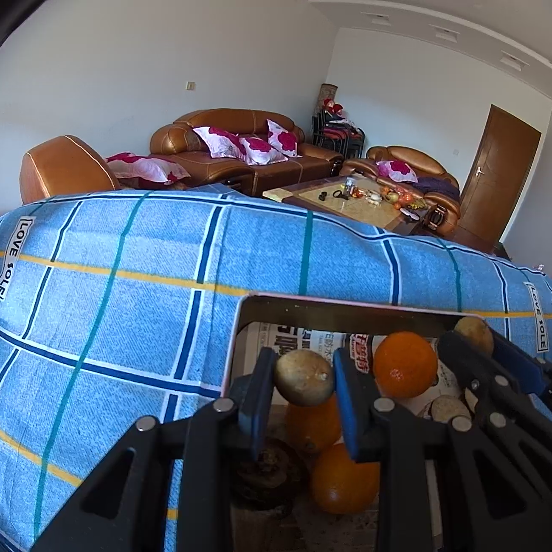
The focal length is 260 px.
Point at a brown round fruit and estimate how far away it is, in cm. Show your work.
Pixel: (302, 376)
Edge pixels: (304, 349), (304, 406)
Size in the image = 406 - 349 = 57 px
Physical size: about 2.4 cm
Depth = focal length * physical size / size in the image = 260 * 2.4 / 57 = 10.9 cm
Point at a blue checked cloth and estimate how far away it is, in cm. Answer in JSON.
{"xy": [111, 325], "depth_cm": 15.3}
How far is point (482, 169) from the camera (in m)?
2.906
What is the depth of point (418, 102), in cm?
285.1
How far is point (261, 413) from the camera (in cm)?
8.0
